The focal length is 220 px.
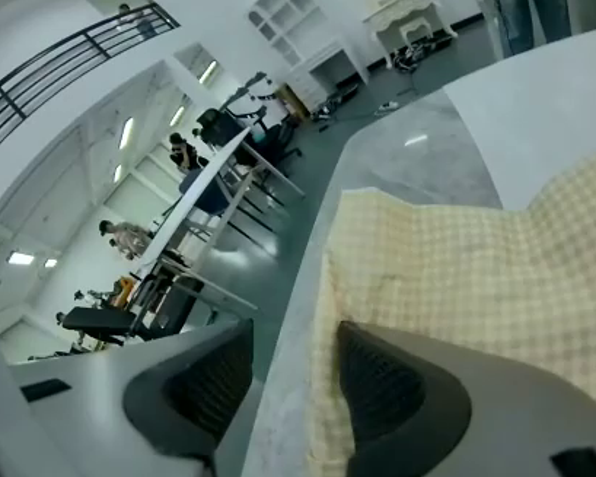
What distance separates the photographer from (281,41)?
2.60m

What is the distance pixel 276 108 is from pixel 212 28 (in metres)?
1.87

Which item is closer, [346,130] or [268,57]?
[346,130]

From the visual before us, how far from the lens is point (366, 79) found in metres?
2.51

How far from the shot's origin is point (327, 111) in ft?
8.64

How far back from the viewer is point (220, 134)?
231.3 centimetres

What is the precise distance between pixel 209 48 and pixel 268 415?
4752mm

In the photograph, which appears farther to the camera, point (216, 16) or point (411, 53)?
point (216, 16)

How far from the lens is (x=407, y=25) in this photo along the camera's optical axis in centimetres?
184.1

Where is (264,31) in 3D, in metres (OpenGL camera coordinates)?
(-0.510, 3.121, -2.484)

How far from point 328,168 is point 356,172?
68.01 inches

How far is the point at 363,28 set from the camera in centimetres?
220.5

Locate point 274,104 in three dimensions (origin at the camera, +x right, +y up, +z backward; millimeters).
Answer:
(-374, 2139, -3124)

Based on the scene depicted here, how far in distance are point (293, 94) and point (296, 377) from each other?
3641 millimetres

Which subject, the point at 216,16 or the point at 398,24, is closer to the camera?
the point at 398,24

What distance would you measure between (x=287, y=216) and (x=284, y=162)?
1.11m

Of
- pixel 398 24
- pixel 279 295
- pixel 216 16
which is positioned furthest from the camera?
pixel 216 16

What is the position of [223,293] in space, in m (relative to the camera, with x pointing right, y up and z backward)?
(-0.475, -0.361, -1.367)

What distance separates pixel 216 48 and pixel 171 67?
0.92 metres

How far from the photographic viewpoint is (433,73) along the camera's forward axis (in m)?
1.63

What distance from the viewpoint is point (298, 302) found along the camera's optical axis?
0.26 m

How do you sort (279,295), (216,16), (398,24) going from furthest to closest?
(216,16)
(398,24)
(279,295)

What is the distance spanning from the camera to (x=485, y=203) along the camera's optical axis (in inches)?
6.36
